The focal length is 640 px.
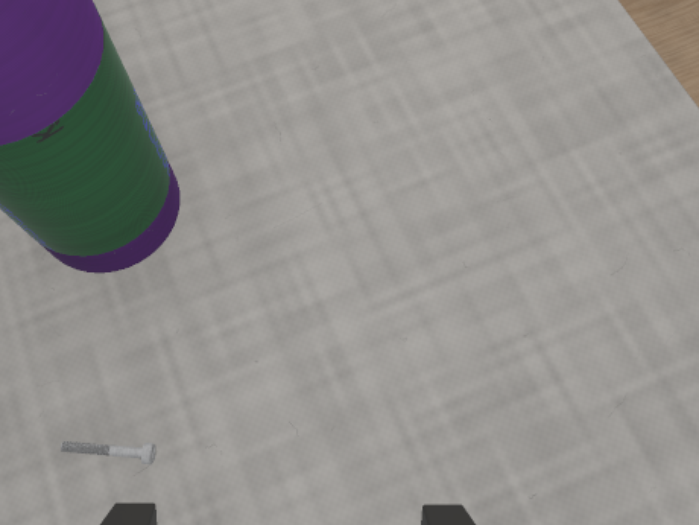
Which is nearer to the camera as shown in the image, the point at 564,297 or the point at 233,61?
the point at 564,297

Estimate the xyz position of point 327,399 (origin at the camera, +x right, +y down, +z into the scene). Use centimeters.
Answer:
(-0.6, 3.9, 18.4)

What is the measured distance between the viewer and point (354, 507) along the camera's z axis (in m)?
0.175

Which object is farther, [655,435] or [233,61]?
[233,61]

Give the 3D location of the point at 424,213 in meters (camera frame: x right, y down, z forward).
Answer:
(0.023, -0.015, 0.206)

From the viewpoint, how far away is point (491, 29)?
23.1 cm

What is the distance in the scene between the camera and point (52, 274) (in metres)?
0.195

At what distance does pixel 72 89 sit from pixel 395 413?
0.390 feet

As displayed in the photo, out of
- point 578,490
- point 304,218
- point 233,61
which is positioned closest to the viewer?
point 578,490

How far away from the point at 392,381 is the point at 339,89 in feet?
0.331

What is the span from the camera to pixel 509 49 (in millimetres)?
228

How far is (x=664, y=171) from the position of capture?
8.39 inches

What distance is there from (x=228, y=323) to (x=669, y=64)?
4.123ft

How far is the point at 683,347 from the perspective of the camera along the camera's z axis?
19.3 cm

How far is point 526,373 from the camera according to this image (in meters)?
0.189

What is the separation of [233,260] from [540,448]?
0.340 feet

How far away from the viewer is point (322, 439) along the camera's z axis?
181 mm
